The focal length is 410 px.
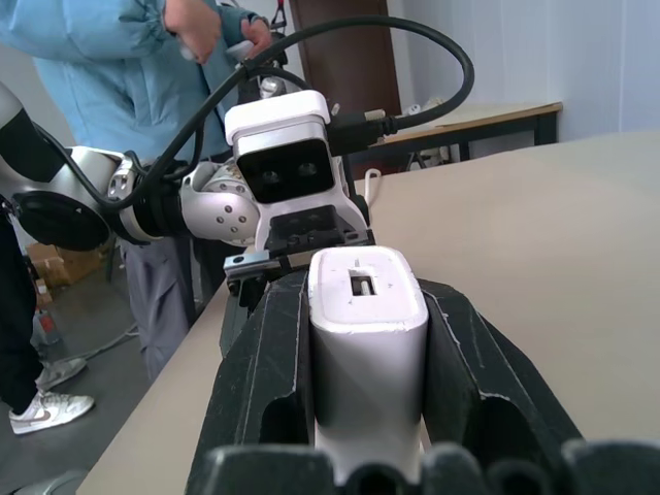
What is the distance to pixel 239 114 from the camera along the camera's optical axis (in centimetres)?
18.0

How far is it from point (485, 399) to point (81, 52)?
898 millimetres

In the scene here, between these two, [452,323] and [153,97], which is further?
[153,97]

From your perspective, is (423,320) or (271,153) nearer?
(423,320)

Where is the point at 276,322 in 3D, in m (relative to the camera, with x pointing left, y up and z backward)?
(0.008, -0.013, -0.070)

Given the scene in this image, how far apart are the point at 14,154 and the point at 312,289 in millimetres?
290

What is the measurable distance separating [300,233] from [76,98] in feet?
2.811

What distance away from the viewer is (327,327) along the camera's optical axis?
0.233 ft

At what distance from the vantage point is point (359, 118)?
7.69 inches

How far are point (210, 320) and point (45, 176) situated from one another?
15.7cm

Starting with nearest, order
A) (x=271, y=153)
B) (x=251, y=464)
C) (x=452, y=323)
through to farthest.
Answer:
(x=251, y=464)
(x=452, y=323)
(x=271, y=153)

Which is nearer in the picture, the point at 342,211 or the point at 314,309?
the point at 314,309

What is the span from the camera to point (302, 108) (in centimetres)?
17.4

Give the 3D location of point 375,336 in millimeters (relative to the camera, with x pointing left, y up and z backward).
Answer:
(-9, -15, -70)

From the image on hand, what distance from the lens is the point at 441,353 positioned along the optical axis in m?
0.069

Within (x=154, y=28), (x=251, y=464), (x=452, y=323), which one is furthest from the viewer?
(x=154, y=28)

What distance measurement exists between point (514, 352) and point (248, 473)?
0.044 m

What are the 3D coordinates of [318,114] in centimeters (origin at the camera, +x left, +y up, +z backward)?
(0.3, 5.7, -17.5)

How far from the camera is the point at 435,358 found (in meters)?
0.071

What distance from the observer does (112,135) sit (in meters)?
0.854

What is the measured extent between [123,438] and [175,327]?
2.788 ft

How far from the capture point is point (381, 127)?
19.6 cm

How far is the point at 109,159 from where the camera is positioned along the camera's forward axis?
310 millimetres
